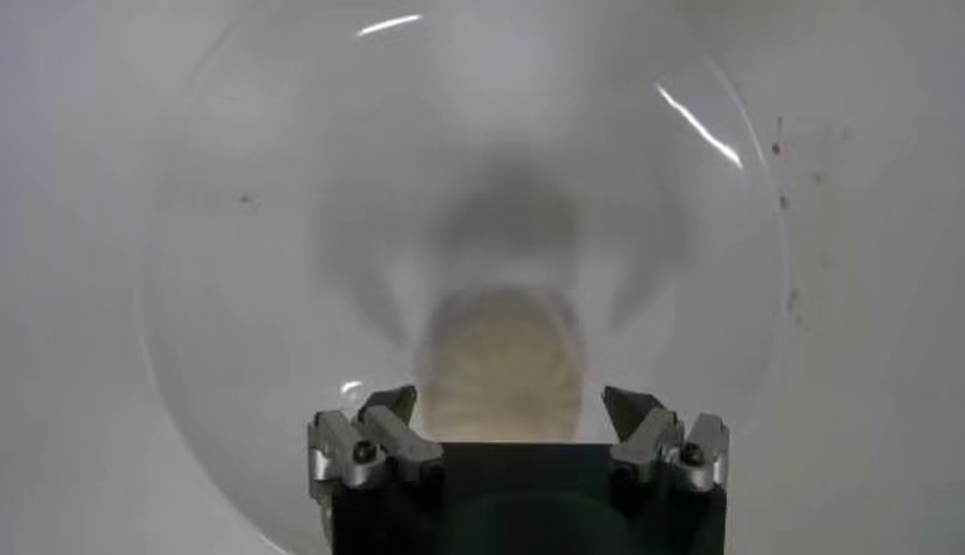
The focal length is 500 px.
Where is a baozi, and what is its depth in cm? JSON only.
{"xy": [501, 362], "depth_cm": 25.9}
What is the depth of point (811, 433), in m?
0.287
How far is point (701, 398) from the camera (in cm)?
27.6
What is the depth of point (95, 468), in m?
0.240
